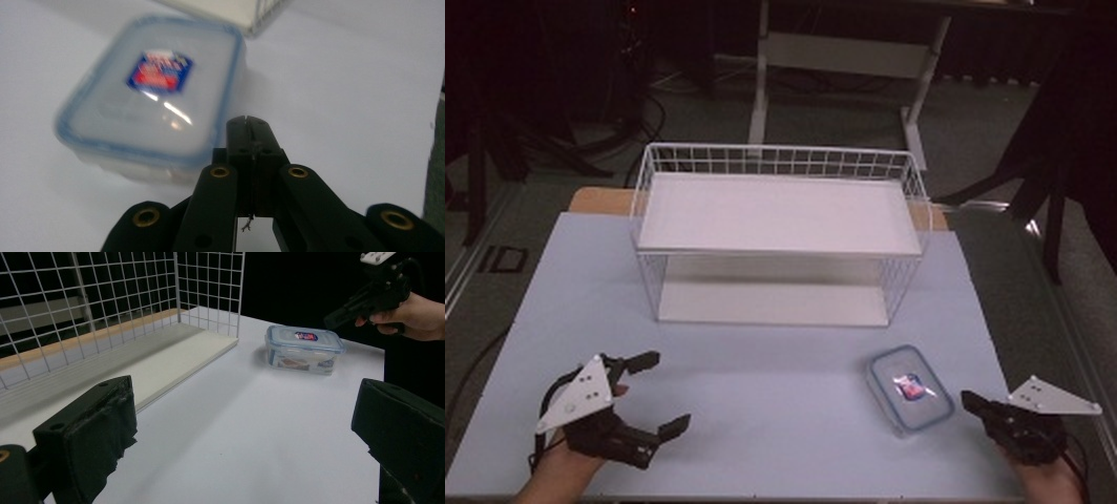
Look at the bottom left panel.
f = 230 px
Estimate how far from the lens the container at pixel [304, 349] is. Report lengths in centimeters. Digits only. 36.6
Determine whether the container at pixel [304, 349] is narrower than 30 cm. Yes
